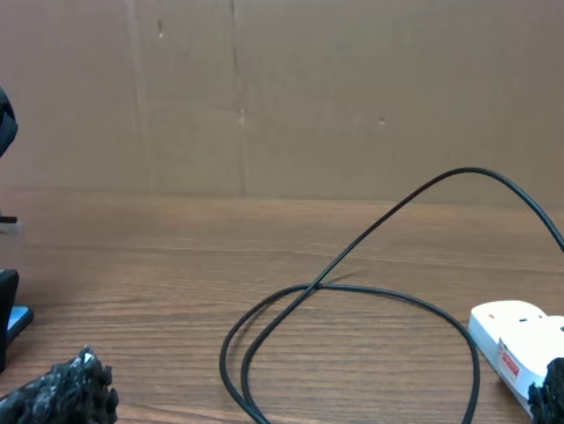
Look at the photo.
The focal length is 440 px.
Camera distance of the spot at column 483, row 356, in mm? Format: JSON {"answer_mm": 334}
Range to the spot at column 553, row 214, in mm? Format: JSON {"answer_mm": 554}
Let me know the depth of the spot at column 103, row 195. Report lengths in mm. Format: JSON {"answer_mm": 676}
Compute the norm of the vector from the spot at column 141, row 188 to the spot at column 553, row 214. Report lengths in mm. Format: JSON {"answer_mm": 592}
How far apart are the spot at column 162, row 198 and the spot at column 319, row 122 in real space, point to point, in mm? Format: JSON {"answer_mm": 255}
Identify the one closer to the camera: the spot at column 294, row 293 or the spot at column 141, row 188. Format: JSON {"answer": "spot at column 294, row 293"}
